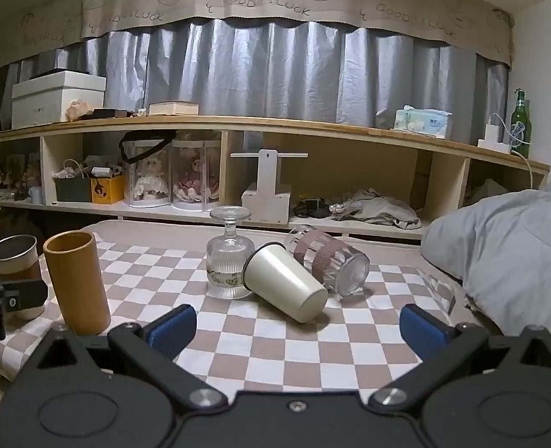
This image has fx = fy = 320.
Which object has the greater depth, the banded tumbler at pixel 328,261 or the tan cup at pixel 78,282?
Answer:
The banded tumbler
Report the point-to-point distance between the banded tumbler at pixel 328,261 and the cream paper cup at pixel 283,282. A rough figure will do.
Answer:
3 in
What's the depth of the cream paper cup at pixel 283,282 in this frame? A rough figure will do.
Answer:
16 in
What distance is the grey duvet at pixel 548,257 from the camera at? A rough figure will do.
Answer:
15 in
